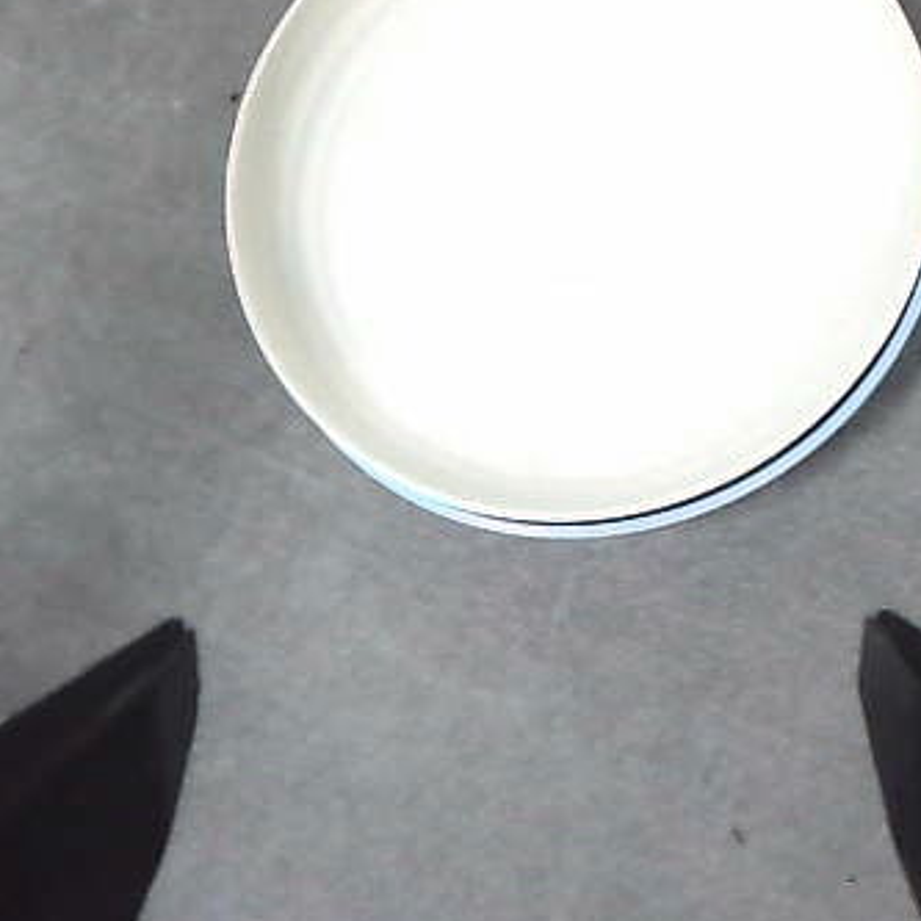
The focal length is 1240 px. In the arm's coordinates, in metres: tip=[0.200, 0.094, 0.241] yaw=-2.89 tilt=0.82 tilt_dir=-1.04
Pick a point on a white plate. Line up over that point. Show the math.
White plate: pixel (584, 183)
Going straight down, the gripper lands at: (768, 807)
Gap right in the picture ≈ -0.042 m
Gap up in the picture ≈ 0.181 m
Picture right, in the arm's axes = (cos(yaw), sin(yaw)) = (cos(-2.89), sin(-2.89)) = (-0.969, -0.249)
Picture up, in the arm's axes = (-sin(yaw), cos(yaw)) = (0.249, -0.969)
Move = gap right · picture right + gap up · picture up = -0.042 · (-0.969, -0.249) + 0.181 · (0.249, -0.969) = (0.086, -0.165) m
Goal = tip + move = (0.200, 0.094) + (0.086, -0.165) = (0.286, -0.071) m
Length of the move = √(0.086² + (-0.165)²) = 0.186 m
Lined up already (within 0.02 m)? 0.186 ≥ 0.02, so no
